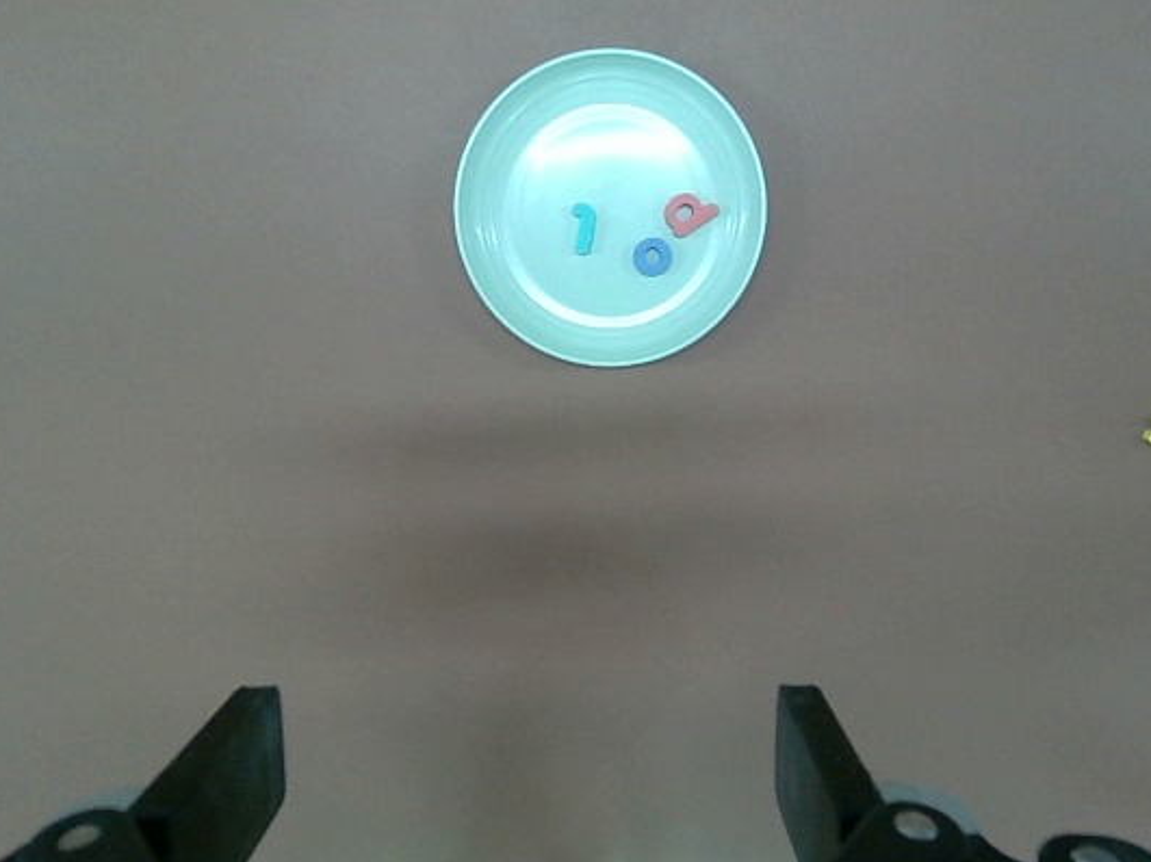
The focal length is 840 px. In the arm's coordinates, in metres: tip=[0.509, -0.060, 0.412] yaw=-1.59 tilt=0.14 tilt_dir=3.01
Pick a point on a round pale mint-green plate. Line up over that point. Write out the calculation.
Round pale mint-green plate: pixel (575, 161)
Spot straight below the gripper: (579, 348)
Gap right in the picture ≈ 0.000 m
Gap up in the picture ≈ 0.120 m
Picture right, in the arm's axes = (cos(yaw), sin(yaw)) = (cos(-1.59), sin(-1.59)) = (-0.019, -1.000)
Picture up, in the arm's axes = (-sin(yaw), cos(yaw)) = (1.000, -0.019)
Move = gap right * picture right + gap up * picture up = 0.000 * (-0.019, -1.000) + 0.120 * (1.000, -0.019) = (0.120, -0.002) m
Target = tip + move = (0.509, -0.060) + (0.120, -0.002) = (0.629, -0.062) m
Distance to move = sqrt(0.120^2 + (-0.002)^2) = 0.120 m
Lined up to begin with (within 0.02 m)? 0.120 >= 0.02, so no
